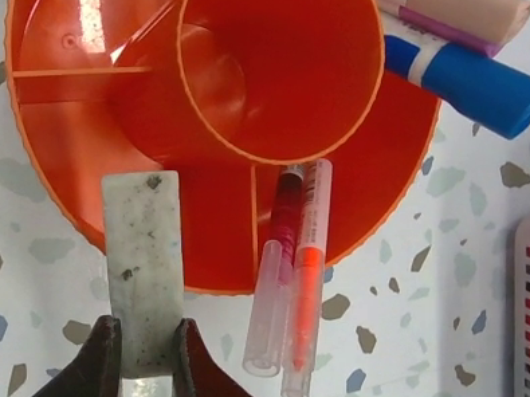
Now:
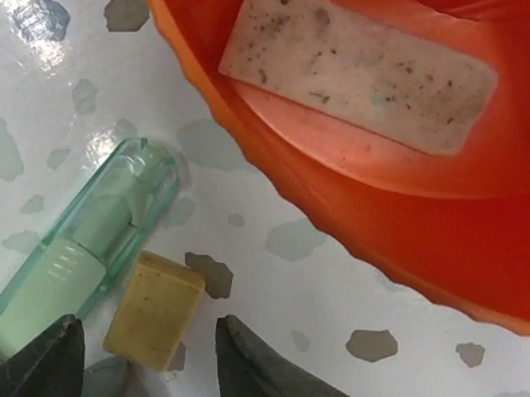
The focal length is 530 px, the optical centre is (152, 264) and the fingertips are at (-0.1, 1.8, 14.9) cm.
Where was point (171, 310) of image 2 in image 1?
out of view
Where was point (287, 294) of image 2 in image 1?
[34, 285]
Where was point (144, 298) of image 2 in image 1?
out of view
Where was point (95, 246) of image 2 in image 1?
out of view
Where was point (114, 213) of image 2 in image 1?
out of view
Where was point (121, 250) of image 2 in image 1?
out of view
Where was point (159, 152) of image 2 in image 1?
out of view
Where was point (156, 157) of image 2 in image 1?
out of view
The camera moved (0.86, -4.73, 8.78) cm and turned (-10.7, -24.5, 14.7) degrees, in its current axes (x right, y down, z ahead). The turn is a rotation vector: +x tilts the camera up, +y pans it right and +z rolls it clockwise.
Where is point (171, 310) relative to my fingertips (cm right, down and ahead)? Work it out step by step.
Same point in image 1: out of view, so can't triangulate
Depth: about 16.0 cm
Right of the camera = (x - centre x) * depth / focal length = (171 - 152) * 16.0 / 530 = 0.6 cm
Down from the camera = (y - centre y) * depth / focal length = (310 - 264) * 16.0 / 530 = 1.4 cm
From the fingertips = (right, down, depth) - fingertips = (0.6, 1.4, 16.0) - (-0.1, 1.8, 14.9) = (0.7, -0.4, 1.1) cm
Between the fingers? maybe
